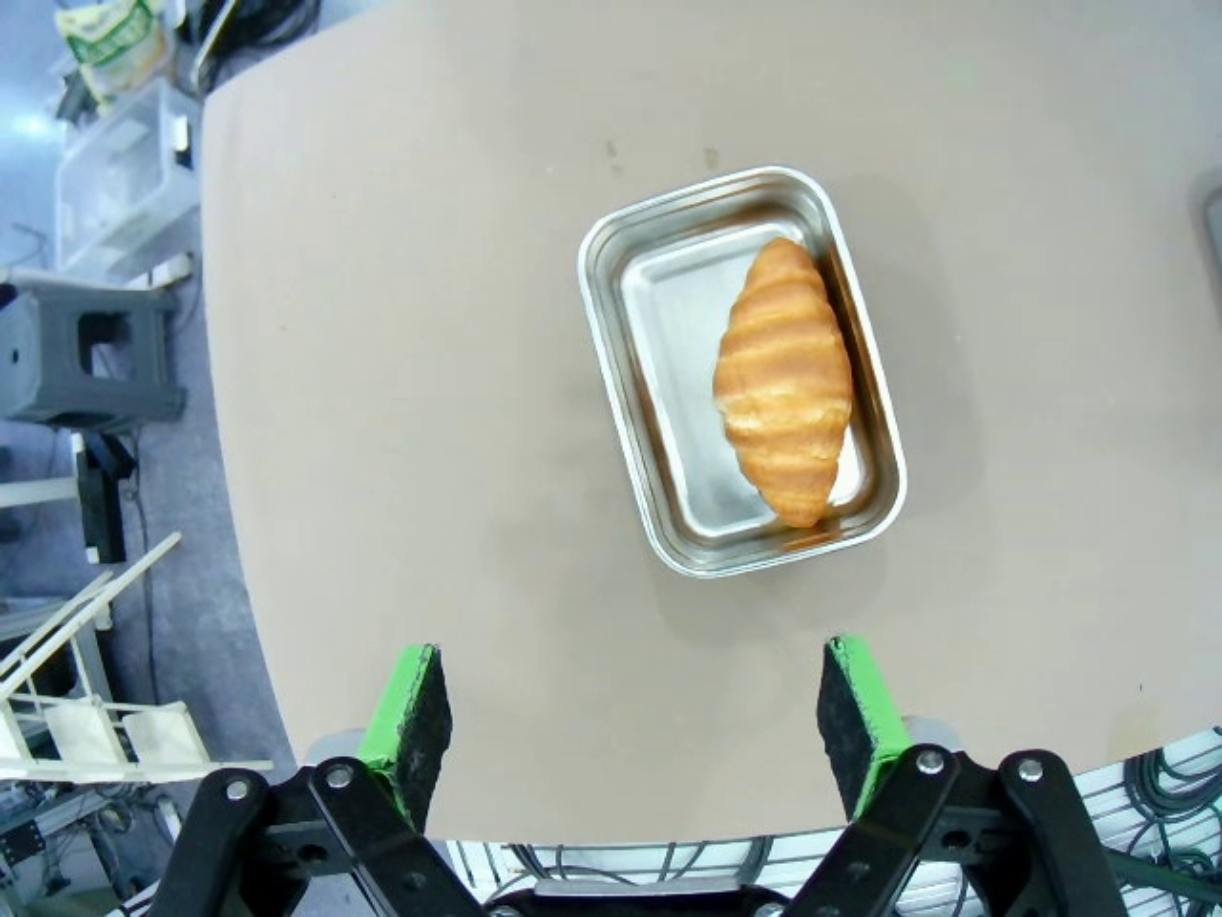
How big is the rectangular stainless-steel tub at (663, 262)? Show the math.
Real size ≈ 19.0 cm
Opposite edges: (692, 186), (793, 559)
Size in pixels = sqrt((793 - 692)^2 + (559 - 186)^2) = 386 px
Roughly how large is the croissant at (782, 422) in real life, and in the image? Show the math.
Real size ≈ 14.7 cm
Opposite edges: (782, 239), (782, 522)
Size in pixels = 522 - 239 = 283 px
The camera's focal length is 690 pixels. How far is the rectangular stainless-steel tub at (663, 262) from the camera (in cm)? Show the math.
Depth = focal length * real size / size in pixels = 690 * 19.0 / 386 = 34.0 cm
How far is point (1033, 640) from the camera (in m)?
0.344
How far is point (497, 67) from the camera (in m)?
0.388
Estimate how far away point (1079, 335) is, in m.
0.325
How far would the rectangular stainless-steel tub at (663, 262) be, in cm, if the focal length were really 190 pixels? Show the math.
Depth = focal length * real size / size in pixels = 190 * 19.0 / 386 = 9.4 cm
